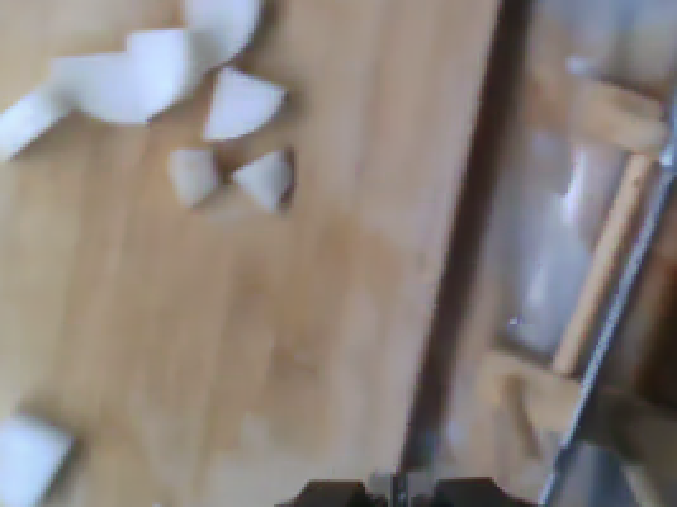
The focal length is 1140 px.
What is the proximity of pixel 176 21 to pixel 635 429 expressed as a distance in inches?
9.11

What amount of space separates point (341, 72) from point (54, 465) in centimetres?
18.0

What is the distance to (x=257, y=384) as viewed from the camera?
43.8cm

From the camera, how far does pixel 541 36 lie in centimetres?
42.4

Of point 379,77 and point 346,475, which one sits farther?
point 346,475

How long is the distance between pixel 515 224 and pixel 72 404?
0.181 m

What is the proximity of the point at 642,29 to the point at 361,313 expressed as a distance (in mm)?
151

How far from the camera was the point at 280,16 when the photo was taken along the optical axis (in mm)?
414

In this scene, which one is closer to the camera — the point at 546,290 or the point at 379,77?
the point at 379,77

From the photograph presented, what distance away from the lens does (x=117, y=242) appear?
0.432 metres

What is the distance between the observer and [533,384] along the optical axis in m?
0.440

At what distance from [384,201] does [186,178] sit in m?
0.073

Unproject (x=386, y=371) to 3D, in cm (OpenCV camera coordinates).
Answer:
(1.8, 4.4, 43.5)

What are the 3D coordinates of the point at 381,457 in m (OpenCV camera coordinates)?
(0.017, 0.078, 0.442)

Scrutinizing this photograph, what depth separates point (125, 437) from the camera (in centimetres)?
44.4

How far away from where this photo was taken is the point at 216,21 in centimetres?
40.9

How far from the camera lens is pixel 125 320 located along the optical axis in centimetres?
43.7

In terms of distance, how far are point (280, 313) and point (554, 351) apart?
4.27 inches

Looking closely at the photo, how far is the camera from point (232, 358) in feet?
1.434

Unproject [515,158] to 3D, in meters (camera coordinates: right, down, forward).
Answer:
(0.068, -0.036, 0.434)
